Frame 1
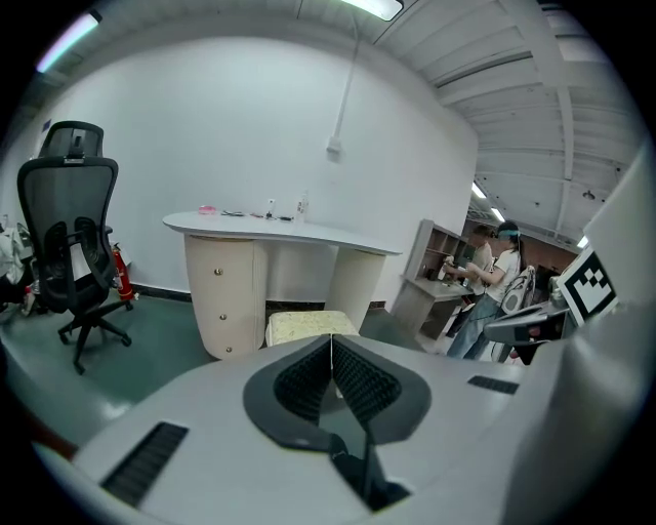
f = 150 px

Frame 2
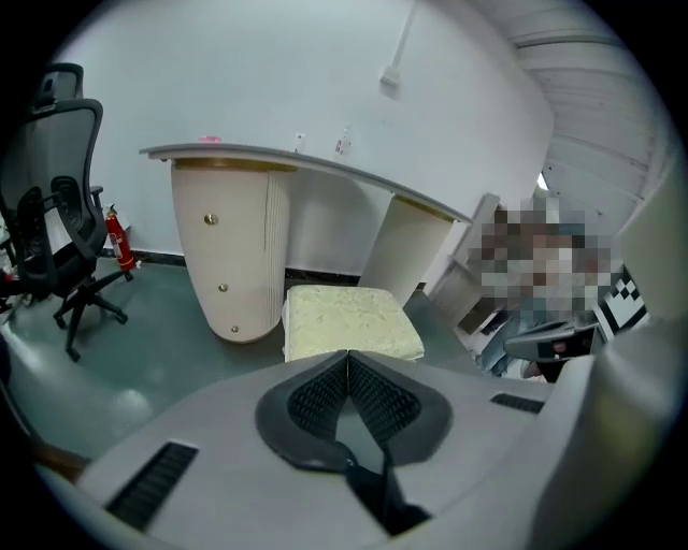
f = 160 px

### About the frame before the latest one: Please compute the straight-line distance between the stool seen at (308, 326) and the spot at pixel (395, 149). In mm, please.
Roughly 1398 millimetres.

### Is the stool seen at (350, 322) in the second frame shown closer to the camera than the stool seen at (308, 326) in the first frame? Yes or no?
Yes.

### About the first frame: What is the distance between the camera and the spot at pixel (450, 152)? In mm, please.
Roughly 1199 millimetres.

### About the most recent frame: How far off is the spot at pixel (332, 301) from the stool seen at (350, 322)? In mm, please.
Roughly 79 millimetres.

